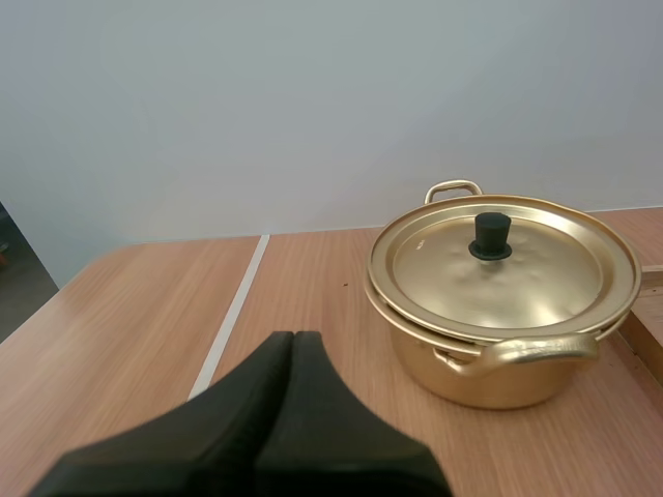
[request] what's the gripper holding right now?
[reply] nothing
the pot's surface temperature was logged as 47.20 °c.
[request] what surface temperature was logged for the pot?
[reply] the pot's surface temperature was logged as 47.20 °c.
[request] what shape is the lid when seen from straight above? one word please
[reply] round
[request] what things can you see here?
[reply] a gold pot with a lid and black knob, a wooden table with a white strip on it, a pale wall and the dark gripper.
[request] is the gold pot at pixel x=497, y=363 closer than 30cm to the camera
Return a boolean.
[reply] true
